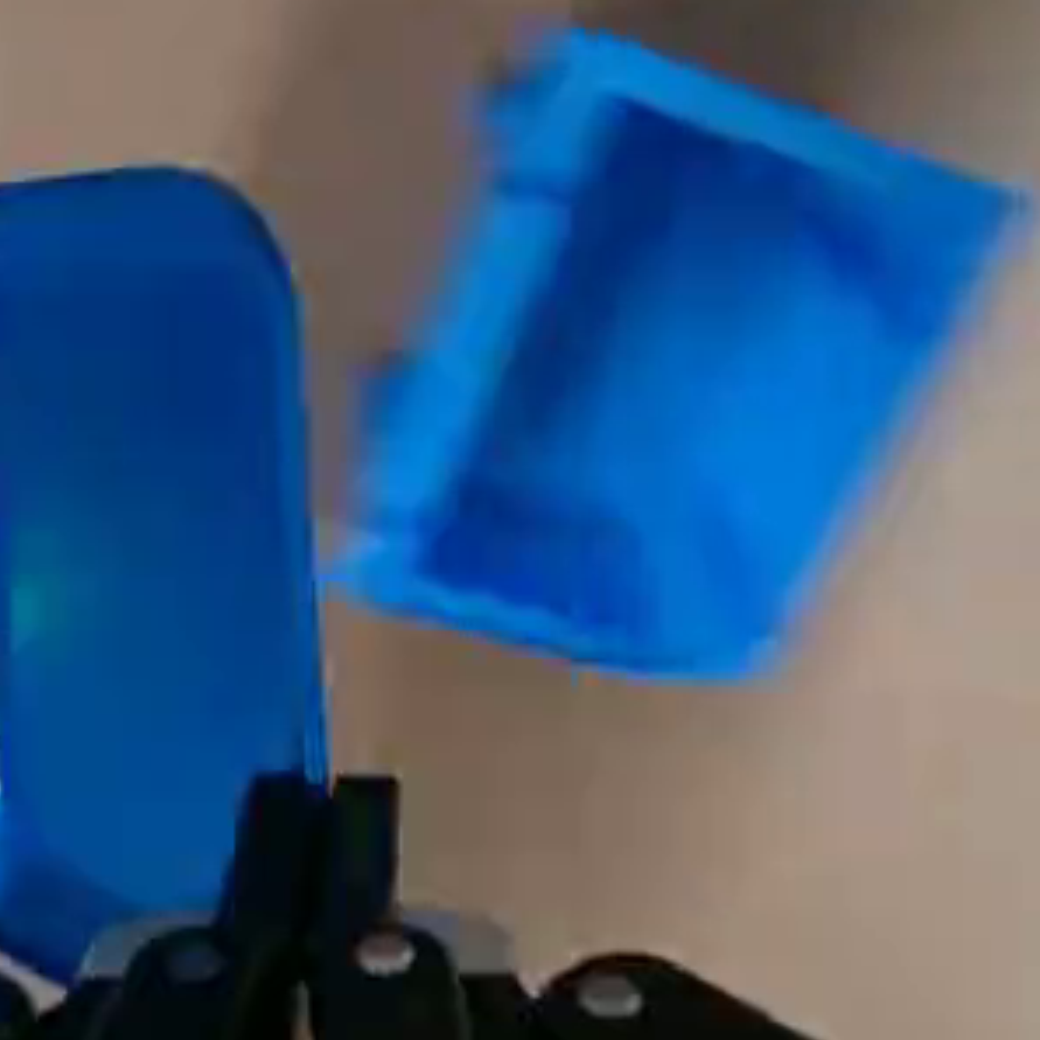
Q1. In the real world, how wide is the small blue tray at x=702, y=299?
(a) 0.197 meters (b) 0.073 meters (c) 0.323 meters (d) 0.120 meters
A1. (d)

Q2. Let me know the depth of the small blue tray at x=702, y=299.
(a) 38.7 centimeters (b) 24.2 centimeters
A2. (a)

